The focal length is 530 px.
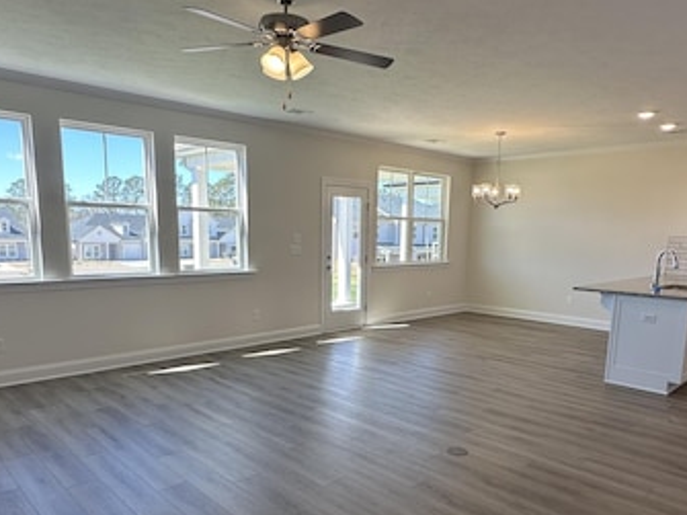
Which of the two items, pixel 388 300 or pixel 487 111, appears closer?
pixel 487 111

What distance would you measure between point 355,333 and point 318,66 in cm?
398

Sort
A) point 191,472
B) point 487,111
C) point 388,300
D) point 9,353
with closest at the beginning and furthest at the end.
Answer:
point 191,472
point 9,353
point 487,111
point 388,300

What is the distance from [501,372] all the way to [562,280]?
11.5 ft

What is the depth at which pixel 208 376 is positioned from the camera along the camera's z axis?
16.7 feet

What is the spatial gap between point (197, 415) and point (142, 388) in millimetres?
965

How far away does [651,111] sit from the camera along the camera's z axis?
5.57m

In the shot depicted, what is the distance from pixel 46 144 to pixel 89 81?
0.70 meters

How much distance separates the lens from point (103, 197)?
5410mm

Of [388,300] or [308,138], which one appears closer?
[308,138]

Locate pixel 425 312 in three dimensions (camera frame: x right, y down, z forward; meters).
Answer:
(1.39, 1.00, 8.91)

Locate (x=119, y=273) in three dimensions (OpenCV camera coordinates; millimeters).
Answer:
(-2288, 211, 5498)

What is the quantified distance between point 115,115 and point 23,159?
940 millimetres

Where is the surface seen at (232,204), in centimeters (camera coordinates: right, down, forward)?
(-131, -58, 644)

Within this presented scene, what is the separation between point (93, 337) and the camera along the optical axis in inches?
209

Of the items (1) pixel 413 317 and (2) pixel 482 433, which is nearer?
(2) pixel 482 433

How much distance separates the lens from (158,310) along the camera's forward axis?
576 centimetres

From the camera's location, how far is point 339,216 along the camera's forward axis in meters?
7.64

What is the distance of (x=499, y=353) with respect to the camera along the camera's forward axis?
20.7 feet

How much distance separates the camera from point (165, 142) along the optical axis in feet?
18.9

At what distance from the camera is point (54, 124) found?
5067 mm

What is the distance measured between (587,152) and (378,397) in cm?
555

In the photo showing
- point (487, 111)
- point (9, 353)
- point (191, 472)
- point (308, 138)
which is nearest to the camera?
point (191, 472)
